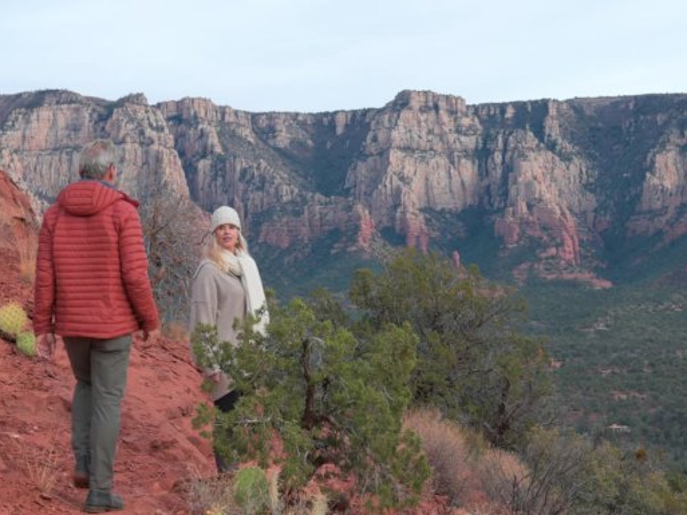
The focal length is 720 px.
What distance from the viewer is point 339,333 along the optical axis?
15.2 ft

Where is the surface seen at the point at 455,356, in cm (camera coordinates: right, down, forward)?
(209, 184, 1356)

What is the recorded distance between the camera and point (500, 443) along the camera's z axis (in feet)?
45.8

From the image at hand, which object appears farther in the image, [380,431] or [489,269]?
[489,269]

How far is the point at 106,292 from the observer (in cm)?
374

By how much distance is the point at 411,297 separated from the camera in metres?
14.9

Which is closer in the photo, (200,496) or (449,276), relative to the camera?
(200,496)

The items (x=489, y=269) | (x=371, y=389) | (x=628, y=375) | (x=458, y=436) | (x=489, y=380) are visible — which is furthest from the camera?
(x=489, y=269)

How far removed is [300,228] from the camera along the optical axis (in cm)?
7905

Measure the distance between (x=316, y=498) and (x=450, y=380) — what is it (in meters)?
9.54

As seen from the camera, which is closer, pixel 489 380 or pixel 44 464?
pixel 44 464

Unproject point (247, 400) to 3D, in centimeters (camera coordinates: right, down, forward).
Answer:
(-60, 89, 447)

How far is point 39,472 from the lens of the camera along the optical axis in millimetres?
4043

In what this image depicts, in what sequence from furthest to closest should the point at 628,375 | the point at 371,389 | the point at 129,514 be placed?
the point at 628,375 > the point at 371,389 > the point at 129,514

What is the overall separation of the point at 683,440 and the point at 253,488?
31335 millimetres

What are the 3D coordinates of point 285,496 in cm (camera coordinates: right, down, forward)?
(-37, 152, 456)

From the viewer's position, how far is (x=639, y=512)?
42.4 ft

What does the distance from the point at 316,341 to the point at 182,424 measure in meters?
2.56

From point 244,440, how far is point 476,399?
10209mm

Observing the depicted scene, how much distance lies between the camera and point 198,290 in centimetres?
456

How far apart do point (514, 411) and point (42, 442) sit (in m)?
11.1

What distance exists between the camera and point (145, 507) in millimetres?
4107

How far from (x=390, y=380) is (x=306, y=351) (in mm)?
619
